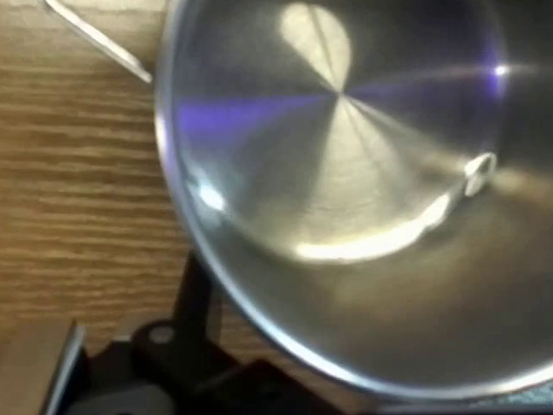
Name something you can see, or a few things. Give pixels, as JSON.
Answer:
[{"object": "pot", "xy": [462, 299]}]

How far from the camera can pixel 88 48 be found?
0.552 feet

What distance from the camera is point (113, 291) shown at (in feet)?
0.579

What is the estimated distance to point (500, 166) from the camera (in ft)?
0.531

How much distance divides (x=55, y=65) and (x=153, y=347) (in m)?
0.093

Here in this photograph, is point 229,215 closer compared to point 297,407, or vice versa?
point 297,407

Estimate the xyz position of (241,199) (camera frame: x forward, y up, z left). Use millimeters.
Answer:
(166, 2, 9)

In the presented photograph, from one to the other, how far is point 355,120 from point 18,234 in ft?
0.319

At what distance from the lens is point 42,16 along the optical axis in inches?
6.58

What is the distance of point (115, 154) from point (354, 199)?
0.217 feet

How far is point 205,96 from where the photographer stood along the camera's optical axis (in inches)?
6.33

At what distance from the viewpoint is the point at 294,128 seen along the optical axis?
16.5cm

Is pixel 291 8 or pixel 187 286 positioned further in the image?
pixel 291 8

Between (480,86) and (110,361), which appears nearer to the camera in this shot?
(110,361)

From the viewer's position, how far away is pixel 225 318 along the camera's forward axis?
0.177 meters

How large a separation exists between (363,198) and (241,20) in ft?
0.185

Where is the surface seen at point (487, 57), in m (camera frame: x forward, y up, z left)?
(0.163, 0.039, -0.055)

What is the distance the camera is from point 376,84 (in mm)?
164
